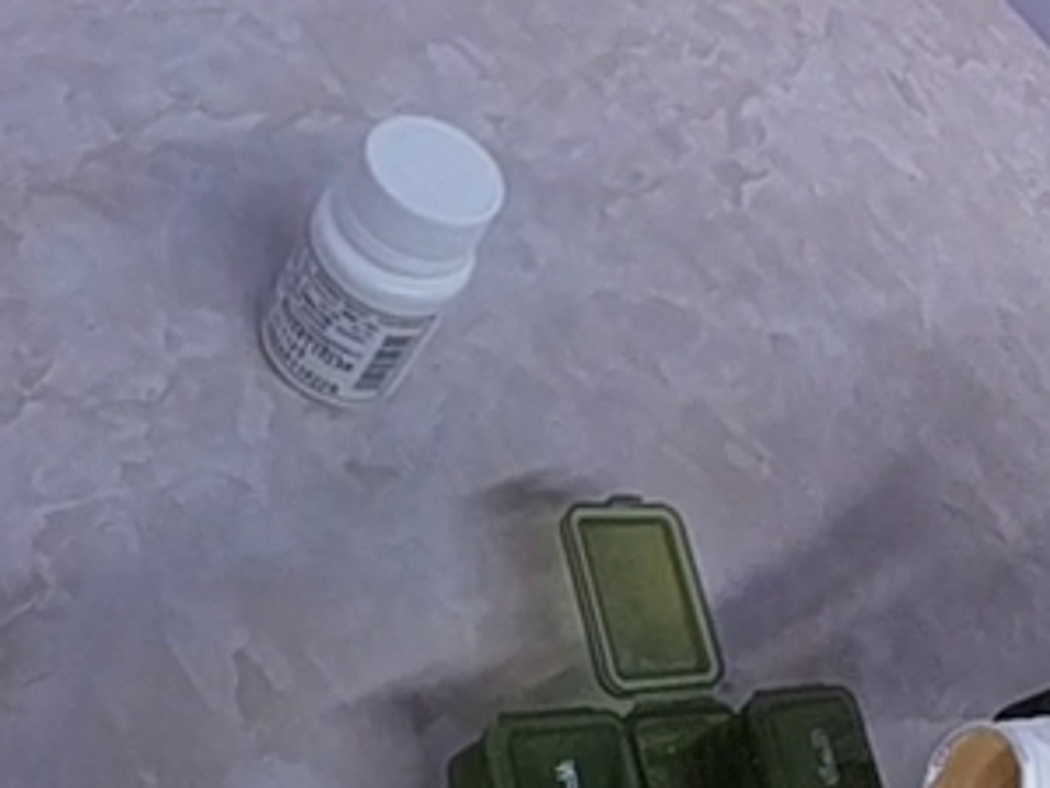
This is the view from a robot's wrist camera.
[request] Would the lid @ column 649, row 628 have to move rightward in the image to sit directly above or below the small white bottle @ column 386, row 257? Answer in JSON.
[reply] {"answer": "no"}
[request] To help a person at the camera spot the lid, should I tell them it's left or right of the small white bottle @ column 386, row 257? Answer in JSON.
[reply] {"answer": "right"}
